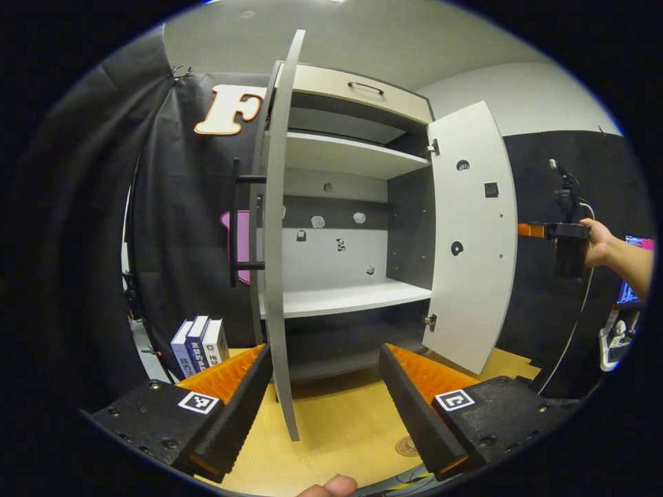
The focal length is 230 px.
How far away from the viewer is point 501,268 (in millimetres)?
371

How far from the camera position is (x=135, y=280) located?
1.642 ft

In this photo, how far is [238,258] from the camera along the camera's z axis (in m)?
0.677

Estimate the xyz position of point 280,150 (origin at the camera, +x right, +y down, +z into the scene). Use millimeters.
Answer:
(-43, -96, 170)

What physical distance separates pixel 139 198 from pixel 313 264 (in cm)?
65.9

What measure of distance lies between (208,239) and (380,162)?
0.614m

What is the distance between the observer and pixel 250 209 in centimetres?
39.0

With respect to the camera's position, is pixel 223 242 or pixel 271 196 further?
pixel 223 242

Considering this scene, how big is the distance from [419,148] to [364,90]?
10.81 inches

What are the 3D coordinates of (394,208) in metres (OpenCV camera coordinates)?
(0.232, -0.168, 0.774)

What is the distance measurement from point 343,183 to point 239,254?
1.478 ft

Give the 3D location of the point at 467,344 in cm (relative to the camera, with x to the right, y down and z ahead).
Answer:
(34.5, 27.0, 42.7)

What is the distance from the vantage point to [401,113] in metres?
0.516

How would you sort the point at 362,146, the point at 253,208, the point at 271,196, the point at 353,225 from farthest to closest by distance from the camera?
the point at 353,225 → the point at 362,146 → the point at 253,208 → the point at 271,196

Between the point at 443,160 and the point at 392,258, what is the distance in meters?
0.433

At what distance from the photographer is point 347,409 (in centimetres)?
44.3

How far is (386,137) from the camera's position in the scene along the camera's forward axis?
27.96 inches

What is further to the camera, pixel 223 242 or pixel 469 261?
pixel 223 242

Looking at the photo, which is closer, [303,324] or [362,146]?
[362,146]

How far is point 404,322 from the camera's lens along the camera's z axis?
0.695 m

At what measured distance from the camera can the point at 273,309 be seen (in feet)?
0.588

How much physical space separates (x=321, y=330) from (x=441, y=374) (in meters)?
0.677

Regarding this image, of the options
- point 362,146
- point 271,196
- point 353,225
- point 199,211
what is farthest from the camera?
point 353,225
